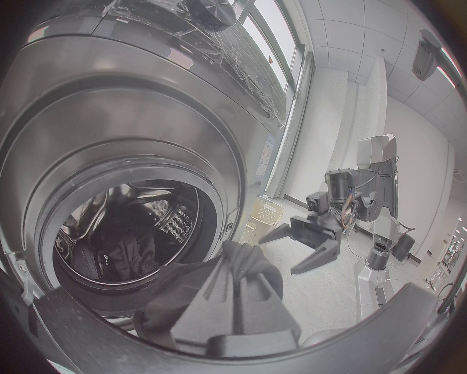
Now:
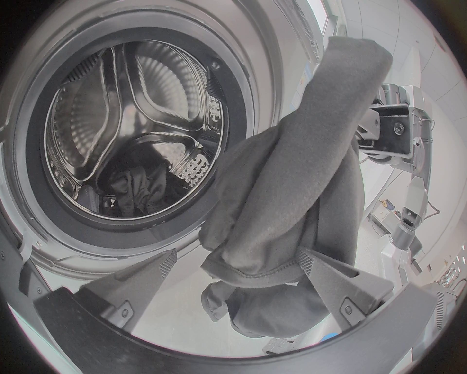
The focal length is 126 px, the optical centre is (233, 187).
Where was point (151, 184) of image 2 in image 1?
[142, 248]
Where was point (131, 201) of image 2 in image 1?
[127, 266]
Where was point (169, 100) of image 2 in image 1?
hidden
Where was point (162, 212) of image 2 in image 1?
[154, 273]
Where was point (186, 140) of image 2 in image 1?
[168, 197]
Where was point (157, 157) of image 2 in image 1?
[143, 215]
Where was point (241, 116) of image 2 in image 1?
[211, 206]
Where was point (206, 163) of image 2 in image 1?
[188, 218]
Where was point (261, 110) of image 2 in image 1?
[228, 193]
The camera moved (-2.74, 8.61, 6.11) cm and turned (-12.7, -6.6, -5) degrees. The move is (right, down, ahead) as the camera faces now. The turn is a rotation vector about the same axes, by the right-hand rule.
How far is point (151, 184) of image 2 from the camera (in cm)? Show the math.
Same point in image 1: (142, 248)
Lens distortion: too large to triangulate
Estimated depth: about 25.6 cm
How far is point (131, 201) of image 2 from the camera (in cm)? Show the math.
Same point in image 1: (127, 266)
Lens distortion: too large to triangulate
Estimated depth: about 22.7 cm
